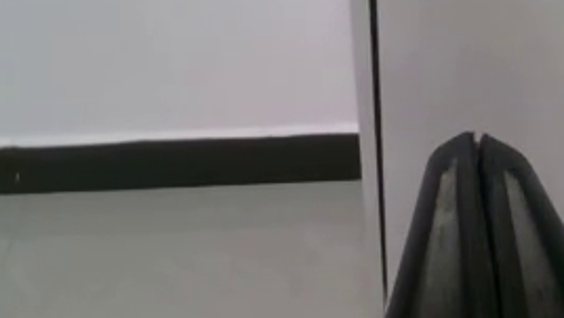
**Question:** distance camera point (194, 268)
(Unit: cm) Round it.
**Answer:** About 80 centimetres

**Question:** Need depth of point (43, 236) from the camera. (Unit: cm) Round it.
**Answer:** About 85 centimetres

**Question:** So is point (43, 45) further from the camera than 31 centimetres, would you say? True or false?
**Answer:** True

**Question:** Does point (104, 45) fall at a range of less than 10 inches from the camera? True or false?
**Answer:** False

